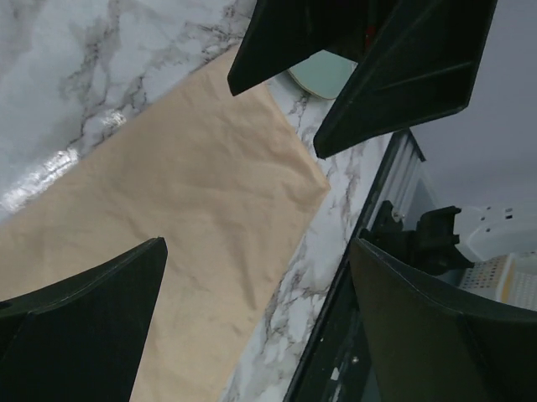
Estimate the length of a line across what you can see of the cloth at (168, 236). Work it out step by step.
Physical span ≈ 24.3 cm
Opposite edges: (96, 149), (250, 335)
Apparent span = √((250 − 96)² + (335 − 149)²) = 241 px
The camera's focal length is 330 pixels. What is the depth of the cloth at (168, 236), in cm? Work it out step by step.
Depth = focal length × physical span / apparent span = 330 × 24.3 / 241 = 33.3 cm
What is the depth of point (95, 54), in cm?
29.4
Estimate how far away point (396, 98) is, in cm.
15.8
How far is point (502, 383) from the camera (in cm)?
5.7
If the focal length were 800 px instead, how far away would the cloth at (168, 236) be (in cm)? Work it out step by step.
Depth = focal length × physical span / apparent span = 800 × 24.3 / 241 = 80.7 cm
